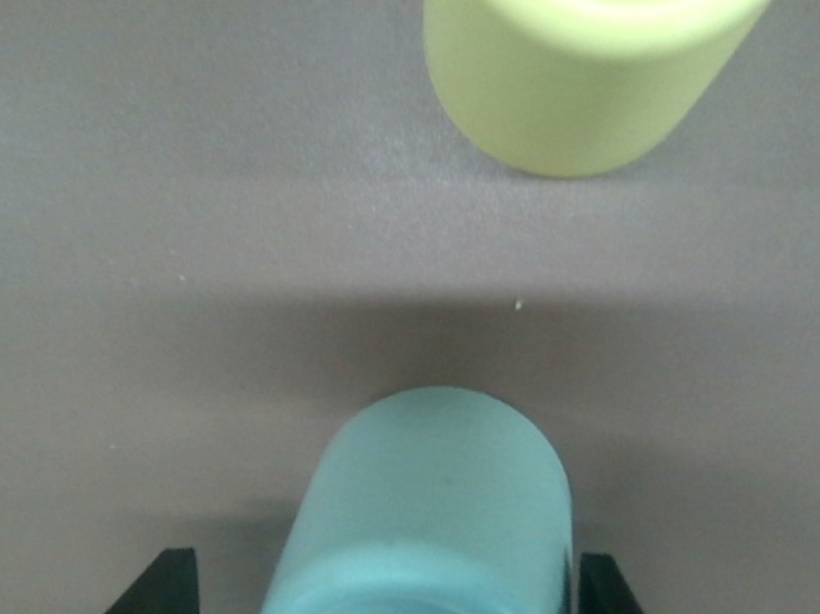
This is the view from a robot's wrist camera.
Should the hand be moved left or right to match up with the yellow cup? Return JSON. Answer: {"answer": "right"}
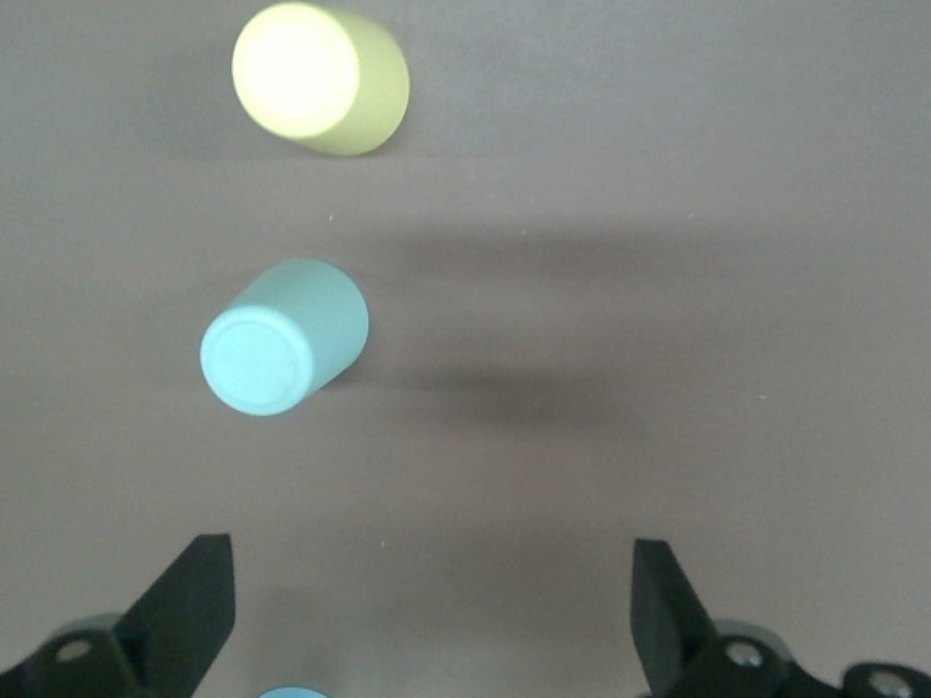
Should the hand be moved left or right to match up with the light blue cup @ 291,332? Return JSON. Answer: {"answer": "left"}
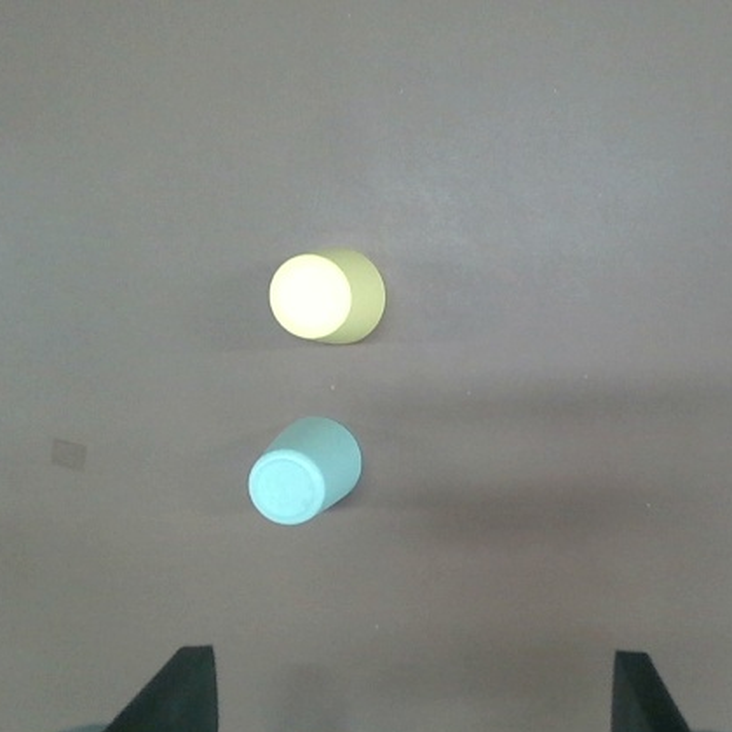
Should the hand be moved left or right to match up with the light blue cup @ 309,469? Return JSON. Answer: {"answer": "left"}
